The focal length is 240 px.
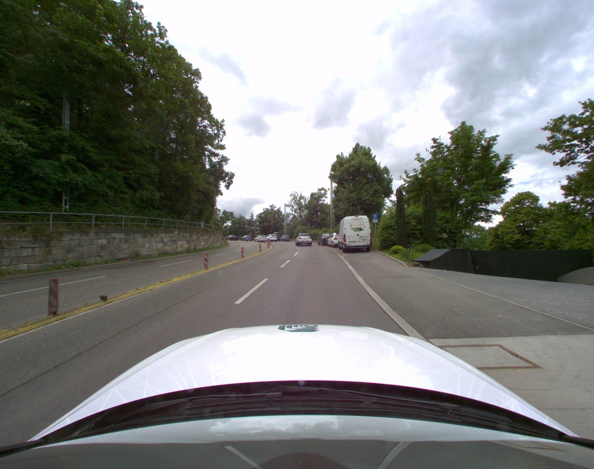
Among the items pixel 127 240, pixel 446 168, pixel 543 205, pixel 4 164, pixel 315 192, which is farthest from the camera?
pixel 315 192

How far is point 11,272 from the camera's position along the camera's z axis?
9.08m

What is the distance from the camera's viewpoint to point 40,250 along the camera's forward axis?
10.1m

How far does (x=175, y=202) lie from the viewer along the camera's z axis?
2193 cm

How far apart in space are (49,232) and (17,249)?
2.93 metres

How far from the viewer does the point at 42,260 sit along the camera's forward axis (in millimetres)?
10241

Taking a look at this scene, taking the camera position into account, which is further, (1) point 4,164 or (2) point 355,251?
(2) point 355,251

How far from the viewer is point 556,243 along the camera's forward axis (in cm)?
2686

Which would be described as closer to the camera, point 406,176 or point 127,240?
point 127,240

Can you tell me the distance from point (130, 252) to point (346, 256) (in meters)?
13.3

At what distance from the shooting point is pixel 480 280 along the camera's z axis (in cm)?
747

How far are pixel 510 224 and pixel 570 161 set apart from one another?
525 inches

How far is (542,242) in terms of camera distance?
2812 cm

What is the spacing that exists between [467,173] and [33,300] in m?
20.9

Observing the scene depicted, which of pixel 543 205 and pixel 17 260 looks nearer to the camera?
pixel 17 260

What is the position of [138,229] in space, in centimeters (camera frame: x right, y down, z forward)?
(-1033, -33, 1581)

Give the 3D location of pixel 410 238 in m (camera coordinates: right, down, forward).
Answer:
(7.01, 0.25, 15.26)

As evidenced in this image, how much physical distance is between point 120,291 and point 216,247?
77.4ft

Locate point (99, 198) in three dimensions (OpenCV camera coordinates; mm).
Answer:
(-11995, -2150, 14692)

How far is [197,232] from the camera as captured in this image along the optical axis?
950 inches

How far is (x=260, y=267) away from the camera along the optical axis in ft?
36.6

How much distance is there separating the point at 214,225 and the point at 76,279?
29.1m

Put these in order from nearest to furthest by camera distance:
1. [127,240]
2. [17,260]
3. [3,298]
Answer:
[3,298] → [17,260] → [127,240]
